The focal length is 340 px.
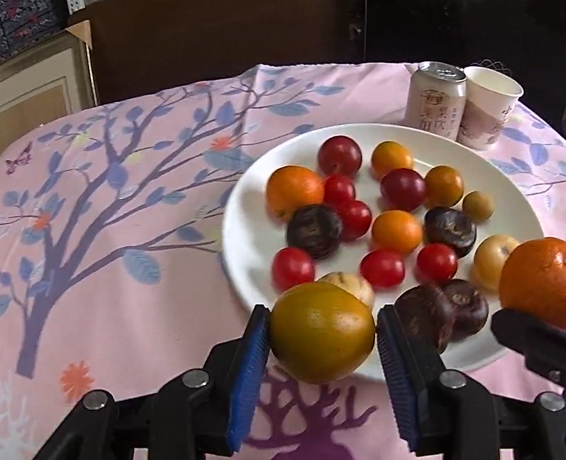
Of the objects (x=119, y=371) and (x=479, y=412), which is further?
(x=119, y=371)

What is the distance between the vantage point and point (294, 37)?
3.059 feet

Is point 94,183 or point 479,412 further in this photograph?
point 94,183

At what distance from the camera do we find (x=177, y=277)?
0.257 metres

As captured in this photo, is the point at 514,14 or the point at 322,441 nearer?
the point at 322,441

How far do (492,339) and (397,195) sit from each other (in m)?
0.132

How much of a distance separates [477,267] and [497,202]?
0.089 metres

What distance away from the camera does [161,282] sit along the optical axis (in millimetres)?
253

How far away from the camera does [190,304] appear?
0.240m

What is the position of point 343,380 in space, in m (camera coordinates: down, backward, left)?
(0.094, -0.195, -0.036)

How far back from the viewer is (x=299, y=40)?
940 mm

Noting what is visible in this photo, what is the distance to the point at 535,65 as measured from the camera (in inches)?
35.68

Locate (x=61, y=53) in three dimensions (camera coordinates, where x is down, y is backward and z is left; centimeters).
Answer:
(-53.6, -78.9, 70.7)

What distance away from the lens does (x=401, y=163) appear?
0.283 metres

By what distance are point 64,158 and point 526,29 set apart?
136.6 centimetres

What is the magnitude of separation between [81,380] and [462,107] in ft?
1.391

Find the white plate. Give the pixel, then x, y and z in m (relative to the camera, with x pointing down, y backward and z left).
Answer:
(244,226), at (-0.002, -0.254, 0.029)

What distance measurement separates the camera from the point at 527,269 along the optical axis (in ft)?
0.373
